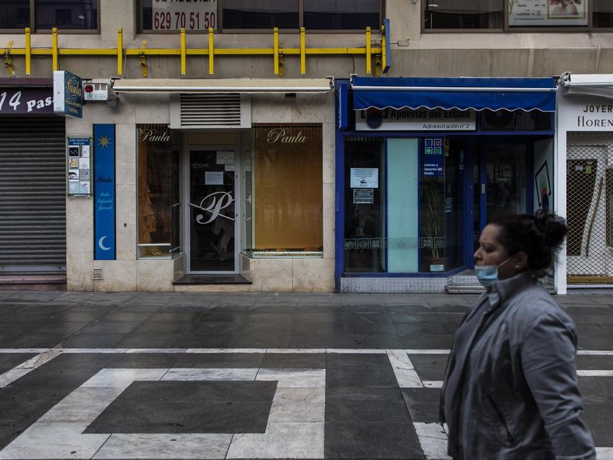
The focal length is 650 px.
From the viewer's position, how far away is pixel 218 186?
12.2 m

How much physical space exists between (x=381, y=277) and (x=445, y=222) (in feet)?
5.21

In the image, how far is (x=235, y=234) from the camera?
1229 cm

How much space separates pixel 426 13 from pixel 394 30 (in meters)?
0.71

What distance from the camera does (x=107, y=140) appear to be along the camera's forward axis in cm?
1124

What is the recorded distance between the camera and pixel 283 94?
440 inches

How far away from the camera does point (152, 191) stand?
1160 cm

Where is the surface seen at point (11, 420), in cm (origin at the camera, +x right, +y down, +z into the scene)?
(-232, 149, 501)

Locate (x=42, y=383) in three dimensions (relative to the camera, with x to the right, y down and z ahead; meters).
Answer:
(-2.49, 1.45, 6.03)

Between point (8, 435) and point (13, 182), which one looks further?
point (13, 182)

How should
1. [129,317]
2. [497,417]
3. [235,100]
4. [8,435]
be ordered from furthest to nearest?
[235,100], [129,317], [8,435], [497,417]

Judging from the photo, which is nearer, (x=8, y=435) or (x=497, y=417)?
(x=497, y=417)

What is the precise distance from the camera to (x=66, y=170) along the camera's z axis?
37.0 ft

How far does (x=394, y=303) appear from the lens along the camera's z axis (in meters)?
10.3

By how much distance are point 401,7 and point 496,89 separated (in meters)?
2.20

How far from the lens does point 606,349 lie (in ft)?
24.3

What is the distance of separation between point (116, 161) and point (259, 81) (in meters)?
2.88

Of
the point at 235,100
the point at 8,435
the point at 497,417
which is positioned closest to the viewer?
the point at 497,417

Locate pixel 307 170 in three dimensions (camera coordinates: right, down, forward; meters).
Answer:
(0.02, -1.08, 11.67)

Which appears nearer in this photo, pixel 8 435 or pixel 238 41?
pixel 8 435

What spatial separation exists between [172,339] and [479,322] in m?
5.87

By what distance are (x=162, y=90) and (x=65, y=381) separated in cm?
592

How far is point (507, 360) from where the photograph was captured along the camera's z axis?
242 cm
